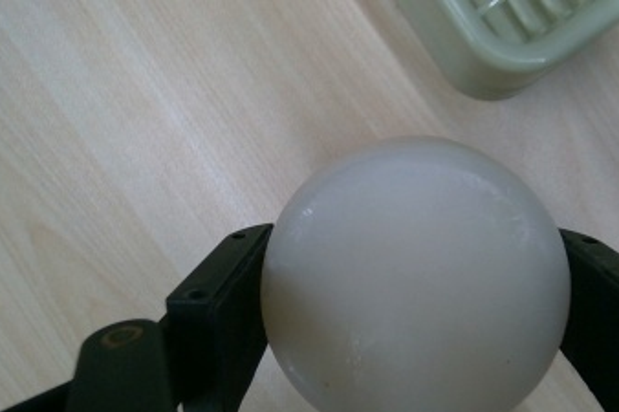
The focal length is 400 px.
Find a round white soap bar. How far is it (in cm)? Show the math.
Location: (418, 277)
Endpoints: (262, 288), (568, 288)
Apparent span = 568 - 262 = 306 px
Real span ≈ 5.9 cm
Depth = focal length × real span / apparent span = 400 × 5.9 / 306 = 7.7 cm
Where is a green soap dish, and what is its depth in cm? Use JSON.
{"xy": [495, 41], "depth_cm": 11.0}
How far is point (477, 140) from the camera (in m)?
0.145
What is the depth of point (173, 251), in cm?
15.3
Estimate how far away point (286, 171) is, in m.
0.148
